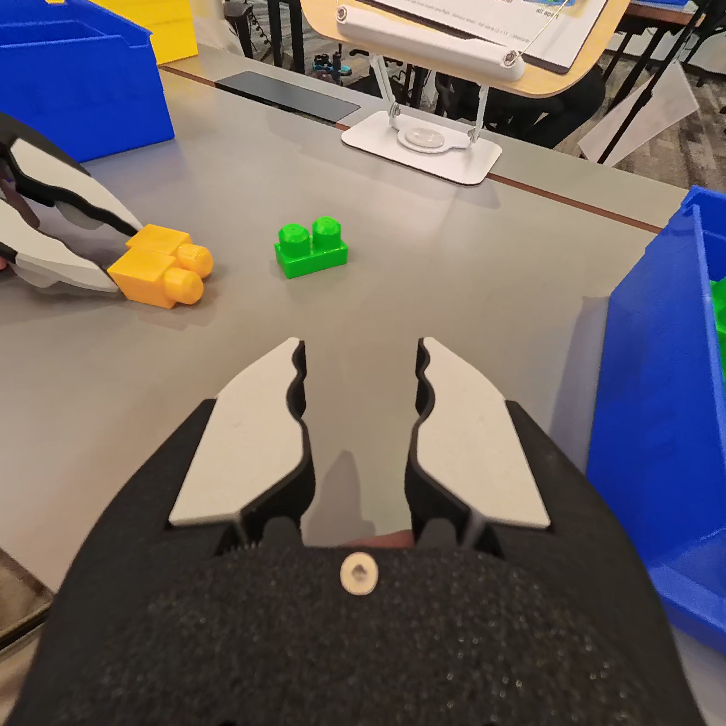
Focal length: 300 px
<question>I wonder if the orange blocks at (x=161, y=265) is further away from the camera than the yellow bin at (x=169, y=27). Answer yes or no.</question>
<answer>No.</answer>
<question>For my depth test, please say which of the spot at pixel (x=546, y=271) and the spot at pixel (x=403, y=131) is the farther object.</question>
<answer>Probably the spot at pixel (x=403, y=131).</answer>
<question>Checking: how far is the blue bin at (x=78, y=78) from my camera right now?</question>
<answer>It's roughly 318 mm from the lens.</answer>
<question>what is distance of the green block at (x=311, y=249) to the camera</question>
<answer>289 mm, roughly.</answer>
<question>Going by depth from the camera, is the spot at pixel (x=450, y=590) the nearer one relative to the spot at pixel (x=378, y=36)? Answer yes or no.</question>
<answer>Yes.</answer>
<question>Where along the depth axis is the spot at pixel (x=120, y=187), counting from the camera?</question>
<answer>I'd say 348 mm.</answer>
